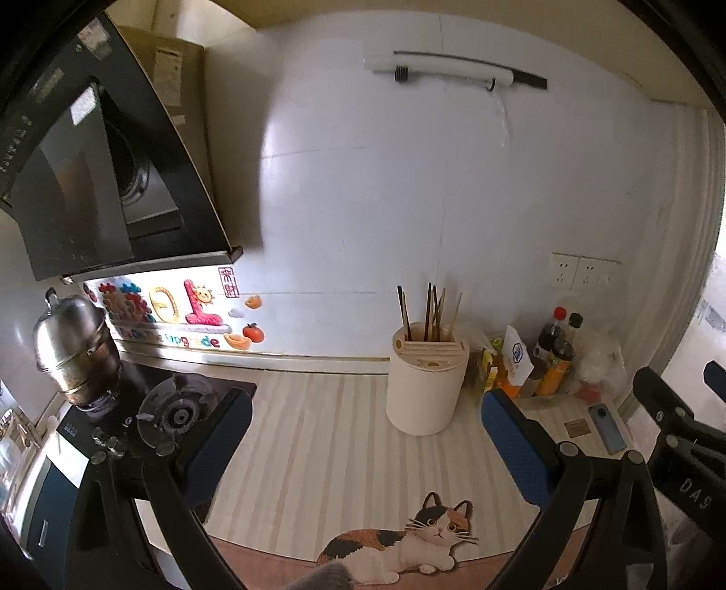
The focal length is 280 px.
| the surface at 397,487 z distance from camera (centimeters) | 42.4 |
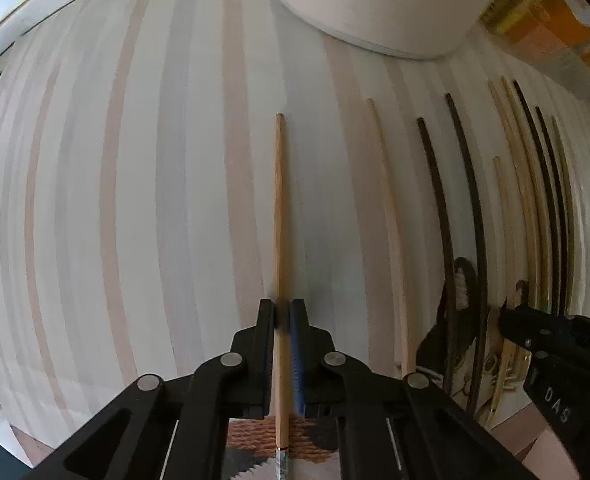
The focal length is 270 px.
| the surface at 329,398 z distance from camera (centimeters) | 6.8 |
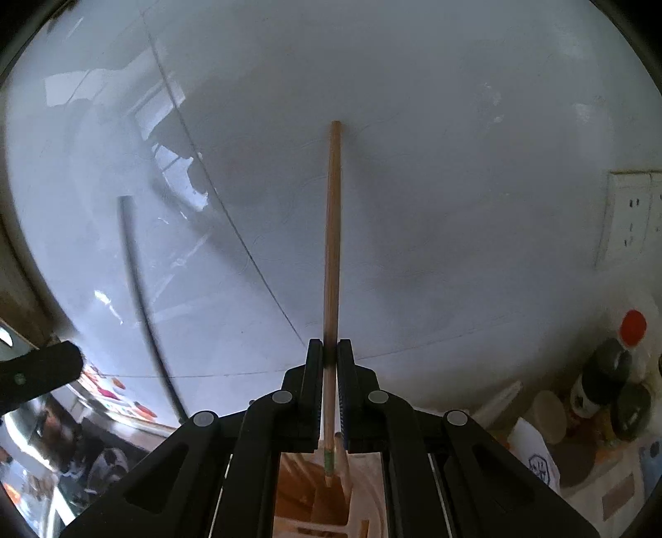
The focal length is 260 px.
| the surface at 465,266 z distance from camera (centimeters) | 16.1 |
